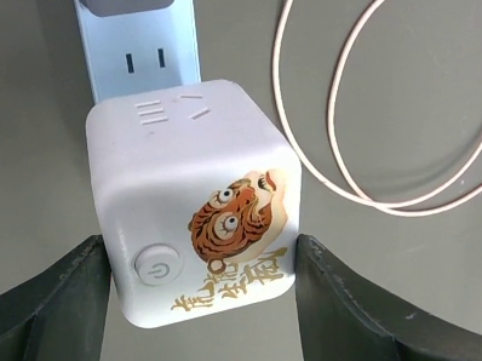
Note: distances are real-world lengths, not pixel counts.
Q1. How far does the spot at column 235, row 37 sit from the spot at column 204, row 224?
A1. 12.3 centimetres

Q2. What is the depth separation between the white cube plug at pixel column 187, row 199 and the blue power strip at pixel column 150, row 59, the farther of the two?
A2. 6.1 centimetres

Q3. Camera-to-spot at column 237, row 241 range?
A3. 13.5 centimetres

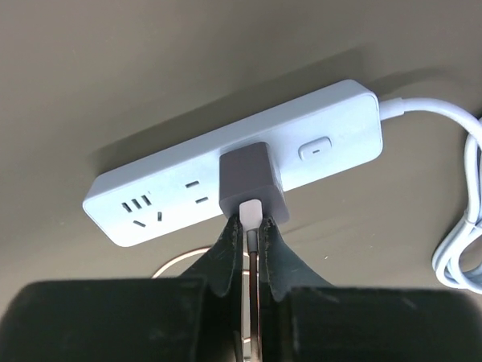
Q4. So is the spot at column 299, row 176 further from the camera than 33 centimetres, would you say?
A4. No

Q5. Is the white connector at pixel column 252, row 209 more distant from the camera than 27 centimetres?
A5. No

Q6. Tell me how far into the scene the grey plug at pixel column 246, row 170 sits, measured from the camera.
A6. 14.7 centimetres

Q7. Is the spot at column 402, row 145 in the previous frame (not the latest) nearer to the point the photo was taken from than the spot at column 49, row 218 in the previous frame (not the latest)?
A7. No

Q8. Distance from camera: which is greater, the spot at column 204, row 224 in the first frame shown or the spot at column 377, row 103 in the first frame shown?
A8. The spot at column 377, row 103 in the first frame shown

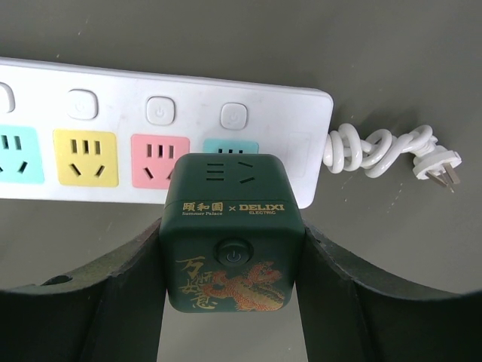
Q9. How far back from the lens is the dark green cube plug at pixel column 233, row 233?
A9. 10.9 centimetres

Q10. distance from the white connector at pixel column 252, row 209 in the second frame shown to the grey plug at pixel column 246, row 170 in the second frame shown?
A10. 2.2 centimetres

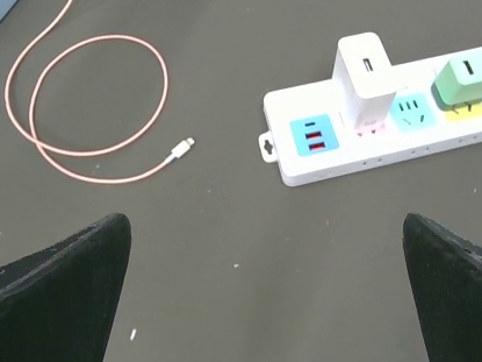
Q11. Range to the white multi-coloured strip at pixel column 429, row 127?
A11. 35.8 centimetres

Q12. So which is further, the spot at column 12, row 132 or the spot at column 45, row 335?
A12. The spot at column 12, row 132

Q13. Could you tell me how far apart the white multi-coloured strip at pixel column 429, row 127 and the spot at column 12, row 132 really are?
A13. 36.3 centimetres

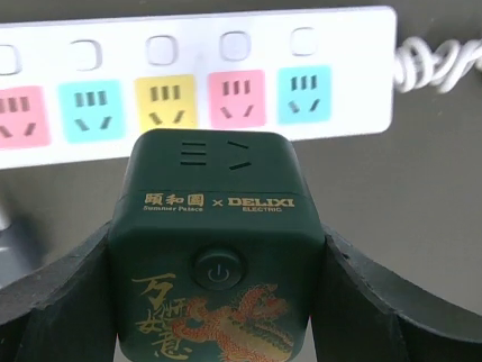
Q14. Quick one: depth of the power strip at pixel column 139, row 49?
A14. 23.9 centimetres

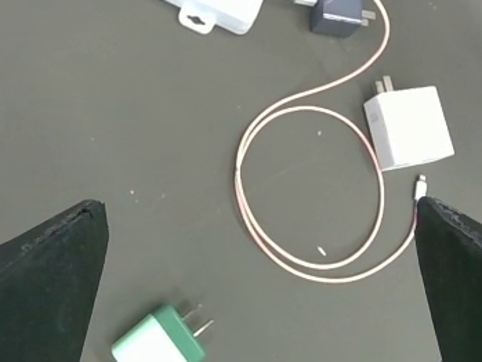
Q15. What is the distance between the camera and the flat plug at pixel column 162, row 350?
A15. 33.5 centimetres

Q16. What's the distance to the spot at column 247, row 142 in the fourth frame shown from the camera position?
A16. 39.8 centimetres

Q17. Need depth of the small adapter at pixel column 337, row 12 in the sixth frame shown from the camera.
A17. 40.8 centimetres

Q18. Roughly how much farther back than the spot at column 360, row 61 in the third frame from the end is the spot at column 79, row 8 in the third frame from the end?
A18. 14.9 centimetres

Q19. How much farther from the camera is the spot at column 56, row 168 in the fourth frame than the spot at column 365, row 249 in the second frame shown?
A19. 13.5 centimetres

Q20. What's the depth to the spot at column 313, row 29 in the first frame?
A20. 23.7 centimetres

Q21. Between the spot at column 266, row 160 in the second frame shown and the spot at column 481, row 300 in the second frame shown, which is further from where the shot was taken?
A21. The spot at column 481, row 300 in the second frame shown

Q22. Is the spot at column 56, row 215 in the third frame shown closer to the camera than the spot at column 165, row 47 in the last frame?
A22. Yes

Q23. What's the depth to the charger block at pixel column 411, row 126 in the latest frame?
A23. 40.5 centimetres

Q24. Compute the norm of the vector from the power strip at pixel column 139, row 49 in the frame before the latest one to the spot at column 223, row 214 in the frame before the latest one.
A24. 15.9 centimetres

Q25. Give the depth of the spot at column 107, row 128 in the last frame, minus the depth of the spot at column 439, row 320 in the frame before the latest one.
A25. 30.6 centimetres

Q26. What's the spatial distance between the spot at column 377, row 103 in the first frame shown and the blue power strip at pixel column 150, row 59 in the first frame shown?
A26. 14.0 centimetres

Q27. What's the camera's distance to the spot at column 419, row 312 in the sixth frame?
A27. 41.2 centimetres

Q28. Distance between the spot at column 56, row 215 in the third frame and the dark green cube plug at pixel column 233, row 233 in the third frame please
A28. 16.4 centimetres

